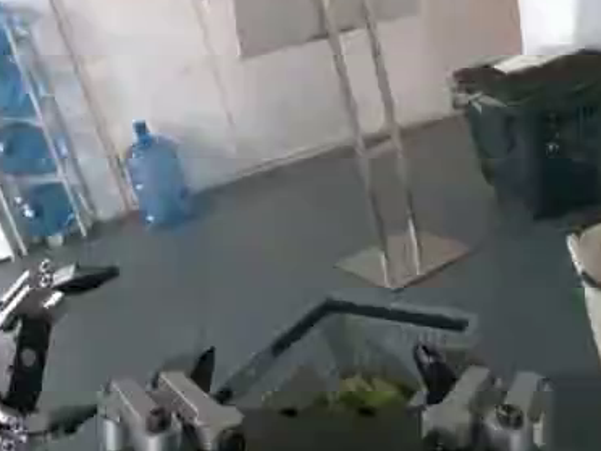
pixel [207, 75] z-depth	10 feet
Euclidean distance pixel [267, 41] to pixel [146, 26]	6 feet
pixel [217, 112] range from camera	10 feet
farther from viewpoint pixel [236, 149] vs pixel [267, 41]	Pixel [236, 149]
nearer to lens (pixel [443, 293] / pixel [146, 26])	Pixel [443, 293]
depth of pixel [296, 151]	10 feet
